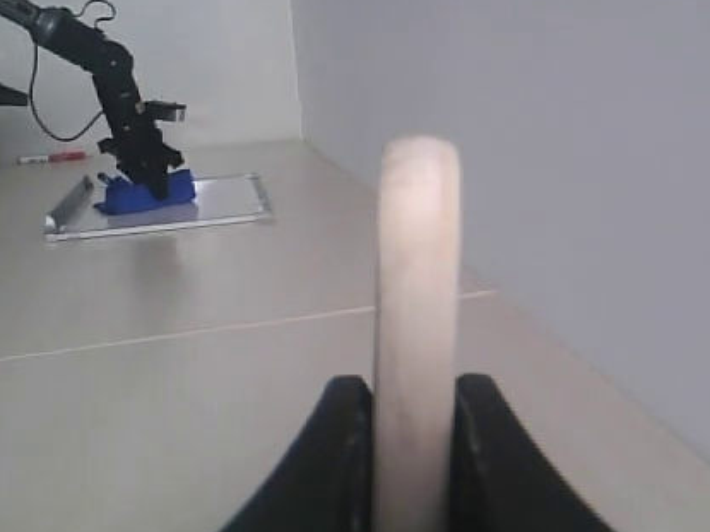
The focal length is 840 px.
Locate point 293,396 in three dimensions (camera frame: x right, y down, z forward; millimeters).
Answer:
(-43, 91, 604)

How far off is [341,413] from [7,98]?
5.444ft

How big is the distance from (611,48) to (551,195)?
0.481 feet

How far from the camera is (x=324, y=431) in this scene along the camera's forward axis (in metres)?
0.100

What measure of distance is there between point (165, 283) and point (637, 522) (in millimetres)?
606

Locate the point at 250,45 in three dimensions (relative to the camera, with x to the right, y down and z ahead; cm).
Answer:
(-25.3, -53.6, 203.6)

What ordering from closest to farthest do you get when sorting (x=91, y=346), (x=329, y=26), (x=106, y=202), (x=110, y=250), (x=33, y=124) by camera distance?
(x=91, y=346) < (x=110, y=250) < (x=106, y=202) < (x=329, y=26) < (x=33, y=124)

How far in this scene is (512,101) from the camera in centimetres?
71.5

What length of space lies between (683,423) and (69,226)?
3.098 feet

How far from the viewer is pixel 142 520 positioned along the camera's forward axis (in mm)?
468

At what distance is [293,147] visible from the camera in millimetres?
1915

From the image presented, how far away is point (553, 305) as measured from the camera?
0.673m

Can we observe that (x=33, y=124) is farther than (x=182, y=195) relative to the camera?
Yes

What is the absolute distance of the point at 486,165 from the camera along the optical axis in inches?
31.32

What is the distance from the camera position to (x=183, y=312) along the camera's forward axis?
0.813m

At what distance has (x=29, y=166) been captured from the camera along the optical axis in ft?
6.317

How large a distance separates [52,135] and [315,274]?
1.330m

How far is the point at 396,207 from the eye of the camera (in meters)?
0.097

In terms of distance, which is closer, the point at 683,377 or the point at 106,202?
the point at 683,377

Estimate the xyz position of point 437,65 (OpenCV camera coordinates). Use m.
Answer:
(0.090, -0.221, 0.913)

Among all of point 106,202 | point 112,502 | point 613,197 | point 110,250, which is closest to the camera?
point 112,502

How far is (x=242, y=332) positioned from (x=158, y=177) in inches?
24.44

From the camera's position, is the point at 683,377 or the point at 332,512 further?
the point at 683,377
